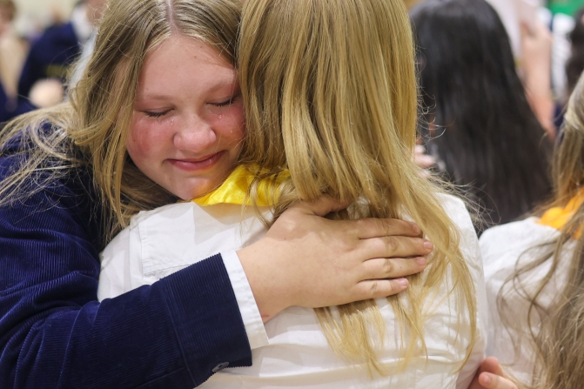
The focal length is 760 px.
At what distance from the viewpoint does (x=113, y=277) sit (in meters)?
1.10

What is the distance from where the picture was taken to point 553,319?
4.43 ft

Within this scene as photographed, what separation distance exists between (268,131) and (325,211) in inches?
5.5

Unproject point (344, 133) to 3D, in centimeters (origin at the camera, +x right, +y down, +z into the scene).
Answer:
(7, -8, 102)

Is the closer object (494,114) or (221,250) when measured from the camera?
(221,250)

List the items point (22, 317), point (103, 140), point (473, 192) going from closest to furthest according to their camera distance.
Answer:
point (22, 317), point (103, 140), point (473, 192)

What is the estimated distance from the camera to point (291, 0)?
103 centimetres

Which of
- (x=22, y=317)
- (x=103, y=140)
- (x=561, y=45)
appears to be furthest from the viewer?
(x=561, y=45)

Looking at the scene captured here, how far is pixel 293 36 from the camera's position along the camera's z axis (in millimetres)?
1013

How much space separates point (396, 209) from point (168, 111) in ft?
1.24

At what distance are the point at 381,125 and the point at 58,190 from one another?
52 centimetres

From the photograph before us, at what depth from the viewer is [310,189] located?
1038 mm

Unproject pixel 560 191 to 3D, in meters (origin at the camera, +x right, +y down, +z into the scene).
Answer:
(0.52, -0.01, 1.49)

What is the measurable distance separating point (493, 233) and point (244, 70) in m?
0.72

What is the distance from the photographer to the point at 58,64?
4.13 m

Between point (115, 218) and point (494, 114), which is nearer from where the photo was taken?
point (115, 218)

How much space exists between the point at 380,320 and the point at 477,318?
0.73 ft

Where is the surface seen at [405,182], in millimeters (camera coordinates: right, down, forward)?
(158, -17, 1070)

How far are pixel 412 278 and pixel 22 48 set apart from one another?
9.35 meters

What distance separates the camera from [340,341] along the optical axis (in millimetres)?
1026

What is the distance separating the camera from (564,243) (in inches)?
55.0

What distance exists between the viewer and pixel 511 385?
4.27ft
